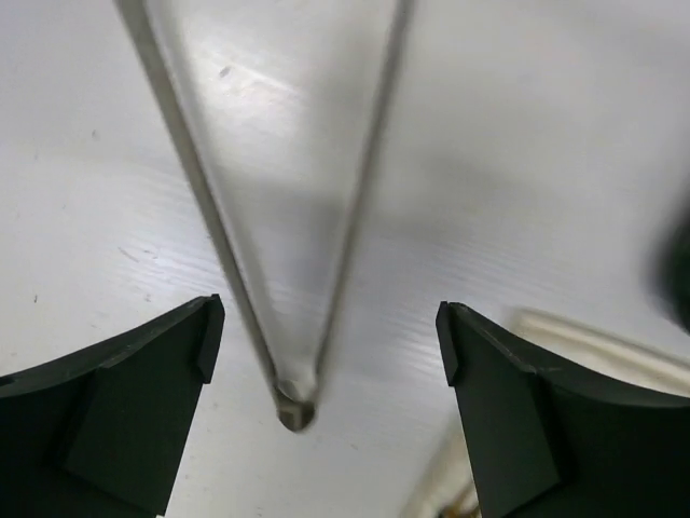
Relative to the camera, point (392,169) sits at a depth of 0.20 m.
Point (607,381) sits 0.08 m from the camera.
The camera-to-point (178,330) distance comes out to 0.12 m.
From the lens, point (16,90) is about 0.18 m away.
